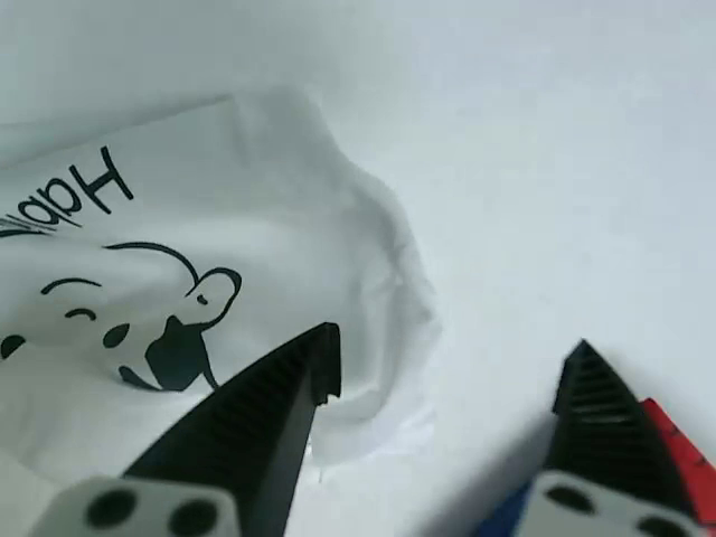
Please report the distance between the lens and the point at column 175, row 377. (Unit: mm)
221mm
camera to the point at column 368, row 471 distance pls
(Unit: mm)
237mm
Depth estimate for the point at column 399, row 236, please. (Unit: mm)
232mm
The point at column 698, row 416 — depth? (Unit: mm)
262mm
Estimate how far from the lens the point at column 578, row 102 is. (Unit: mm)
241mm
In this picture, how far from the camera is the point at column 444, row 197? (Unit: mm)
234mm
